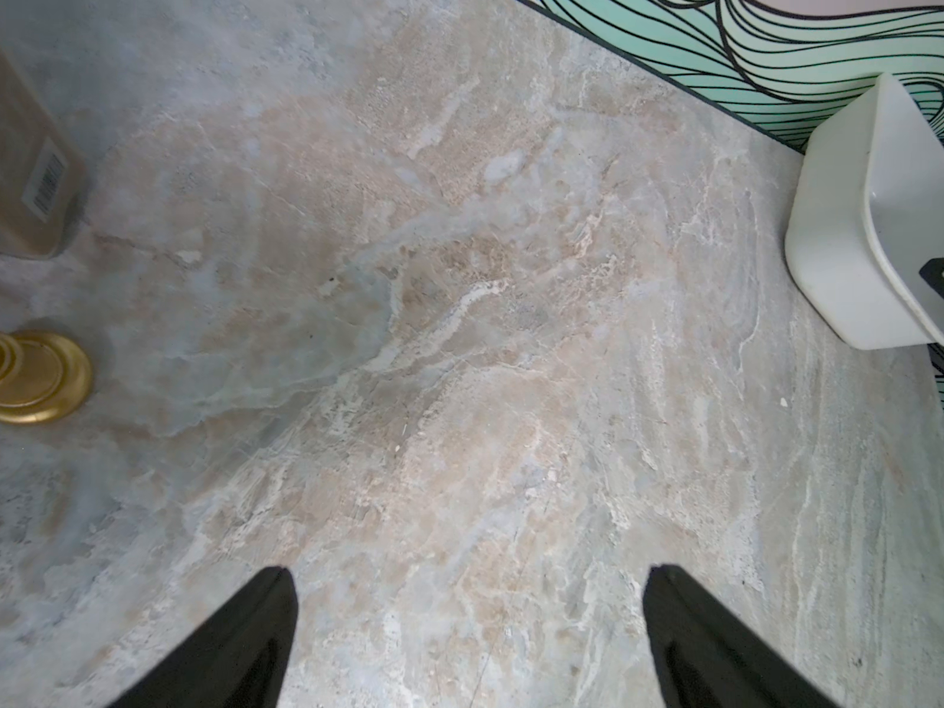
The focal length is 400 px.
Q1. I'm trying to aim at the white storage box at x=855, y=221 — tell me the sideways and up/down shift. In centimetres, please. Digits only. Count left and down as positive.
A1. (-31.3, -3.8)

Q2. How far does the hand have to reach forward to get level with the white storage box? In centimetres, please. Digits only.
A2. 27.3

